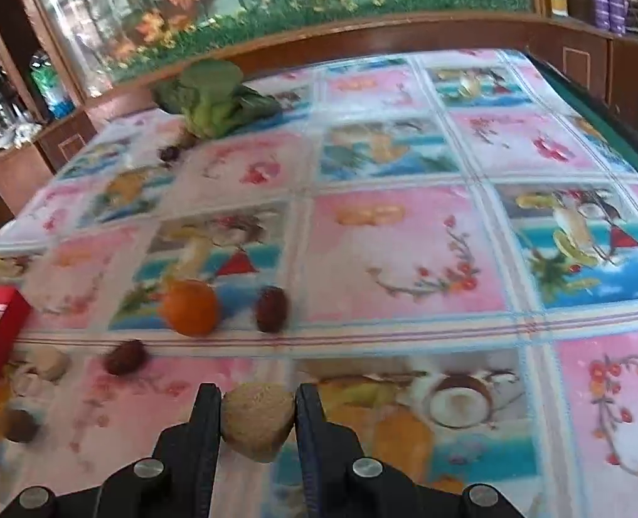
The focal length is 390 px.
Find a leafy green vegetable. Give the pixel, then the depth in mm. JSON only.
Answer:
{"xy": [215, 100], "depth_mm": 441}

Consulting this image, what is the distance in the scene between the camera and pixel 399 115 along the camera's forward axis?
41.7 centimetres

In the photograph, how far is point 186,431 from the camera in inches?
3.38

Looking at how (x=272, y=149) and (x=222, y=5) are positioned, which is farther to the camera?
(x=222, y=5)

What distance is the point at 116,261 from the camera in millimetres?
312

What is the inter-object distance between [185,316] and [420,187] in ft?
0.670

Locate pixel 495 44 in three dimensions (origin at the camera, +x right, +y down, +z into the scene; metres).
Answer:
(0.634, -0.742, 1.088)

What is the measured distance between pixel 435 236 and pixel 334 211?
0.082 metres

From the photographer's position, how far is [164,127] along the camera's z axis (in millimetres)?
565

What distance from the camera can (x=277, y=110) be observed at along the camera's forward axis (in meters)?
0.486

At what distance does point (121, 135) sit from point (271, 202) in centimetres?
45.7

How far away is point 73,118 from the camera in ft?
4.133

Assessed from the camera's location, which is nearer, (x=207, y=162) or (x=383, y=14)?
(x=207, y=162)

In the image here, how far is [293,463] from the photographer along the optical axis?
0.159 metres

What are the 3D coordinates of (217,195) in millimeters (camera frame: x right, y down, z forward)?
(-94, -61, 354)

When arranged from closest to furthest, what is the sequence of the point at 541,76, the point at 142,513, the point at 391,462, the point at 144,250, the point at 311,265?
1. the point at 142,513
2. the point at 391,462
3. the point at 311,265
4. the point at 144,250
5. the point at 541,76

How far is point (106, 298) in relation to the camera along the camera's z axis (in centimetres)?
27.6

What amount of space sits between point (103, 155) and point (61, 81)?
3.475 feet
